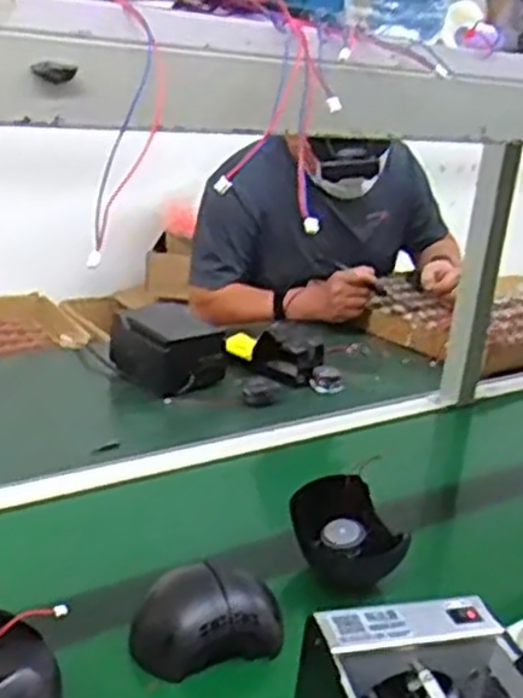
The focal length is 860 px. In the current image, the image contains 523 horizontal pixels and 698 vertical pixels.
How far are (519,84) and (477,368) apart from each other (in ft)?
2.760

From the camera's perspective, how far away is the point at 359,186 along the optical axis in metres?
1.647

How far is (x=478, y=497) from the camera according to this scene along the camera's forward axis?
4.035 feet

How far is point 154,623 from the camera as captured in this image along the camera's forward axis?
2.357 feet

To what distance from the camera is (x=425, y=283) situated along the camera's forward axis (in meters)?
1.633

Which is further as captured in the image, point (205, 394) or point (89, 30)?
point (205, 394)

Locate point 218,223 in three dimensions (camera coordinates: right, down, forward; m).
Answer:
(-0.082, -0.239, 1.663)

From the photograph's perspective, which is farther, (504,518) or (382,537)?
(504,518)

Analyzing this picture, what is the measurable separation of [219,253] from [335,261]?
0.243 metres

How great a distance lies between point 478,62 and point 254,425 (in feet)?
2.314

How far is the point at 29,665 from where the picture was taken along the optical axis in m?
0.592

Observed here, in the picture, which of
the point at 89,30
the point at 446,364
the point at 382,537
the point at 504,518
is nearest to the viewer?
the point at 89,30

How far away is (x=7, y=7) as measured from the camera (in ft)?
1.222

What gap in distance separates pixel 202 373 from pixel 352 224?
65.8 cm

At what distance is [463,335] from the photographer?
52.86 inches

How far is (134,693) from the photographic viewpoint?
700 millimetres

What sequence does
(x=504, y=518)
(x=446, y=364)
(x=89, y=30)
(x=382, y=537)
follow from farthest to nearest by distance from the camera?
(x=446, y=364) > (x=504, y=518) > (x=382, y=537) > (x=89, y=30)

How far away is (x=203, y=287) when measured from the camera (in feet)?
5.594

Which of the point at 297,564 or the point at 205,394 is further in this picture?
the point at 205,394

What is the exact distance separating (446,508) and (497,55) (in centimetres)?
79.8

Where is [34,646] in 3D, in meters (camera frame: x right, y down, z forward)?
(-0.157, 0.207, 0.603)

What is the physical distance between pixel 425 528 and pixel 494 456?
20.4cm

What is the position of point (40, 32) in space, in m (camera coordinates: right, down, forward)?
(-0.097, -0.139, 0.387)
